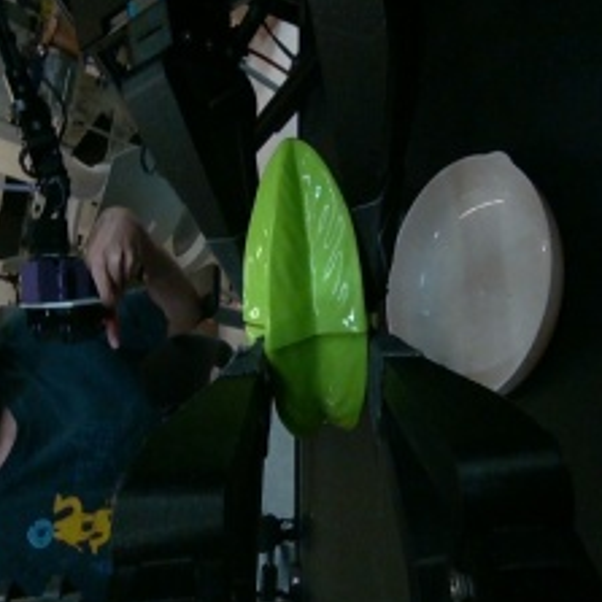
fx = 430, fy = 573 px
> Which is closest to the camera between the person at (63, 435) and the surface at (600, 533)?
the surface at (600, 533)
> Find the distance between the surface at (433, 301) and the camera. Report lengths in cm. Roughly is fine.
about 30 centimeters
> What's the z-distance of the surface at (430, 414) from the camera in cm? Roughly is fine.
about 9 centimeters
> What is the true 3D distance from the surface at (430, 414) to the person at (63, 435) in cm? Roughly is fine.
about 75 centimeters
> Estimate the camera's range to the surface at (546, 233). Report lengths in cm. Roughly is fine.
about 23 centimeters
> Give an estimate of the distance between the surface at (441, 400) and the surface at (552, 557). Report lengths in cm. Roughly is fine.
about 3 centimeters
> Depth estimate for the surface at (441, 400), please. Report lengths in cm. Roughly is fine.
about 9 centimeters
